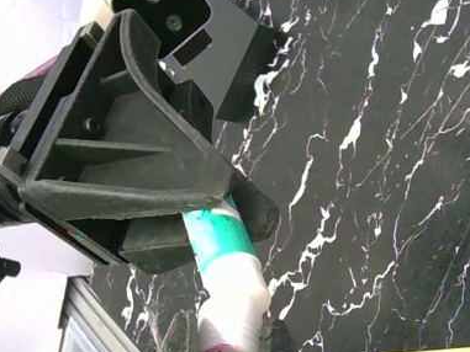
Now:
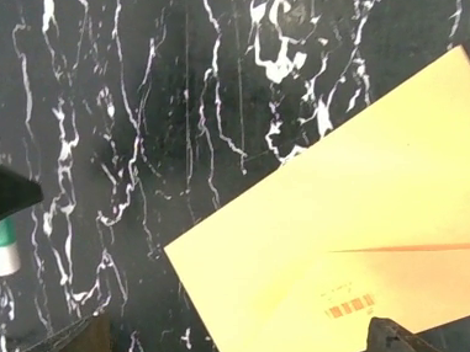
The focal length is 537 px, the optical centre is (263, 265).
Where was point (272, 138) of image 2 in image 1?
out of view
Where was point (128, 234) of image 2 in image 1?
[349, 329]
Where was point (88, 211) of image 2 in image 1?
[317, 295]
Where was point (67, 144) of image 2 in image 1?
[321, 238]
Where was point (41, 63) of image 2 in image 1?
[326, 169]
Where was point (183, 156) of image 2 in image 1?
[431, 294]
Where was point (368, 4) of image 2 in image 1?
out of view
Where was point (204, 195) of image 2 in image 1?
[438, 330]
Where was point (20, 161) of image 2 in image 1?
[268, 231]
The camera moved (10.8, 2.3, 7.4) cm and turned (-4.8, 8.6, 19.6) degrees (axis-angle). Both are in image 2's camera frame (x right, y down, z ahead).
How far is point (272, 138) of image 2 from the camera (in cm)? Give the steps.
Match in image 1: out of view, so can't triangulate
Depth by eye ≈ 29.0 cm
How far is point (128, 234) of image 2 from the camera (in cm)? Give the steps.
Match in image 1: (349, 329)
Lens distortion: small
Without the rotation = (349, 329) rotated by (4.8, -8.6, -19.6) degrees = (278, 266)
Shift in x = 278 − 128 = 150 px
Pixels from centre = 278 − 263 = 15 px
Depth = (focal length × move right − pixels from centre × move ahead) ÷ shift = (537 × 10.8 − 15 × 7.4) ÷ 150 = (5799.6 − 111) ÷ 150 = 5688.6 ÷ 150 = 37.9 cm
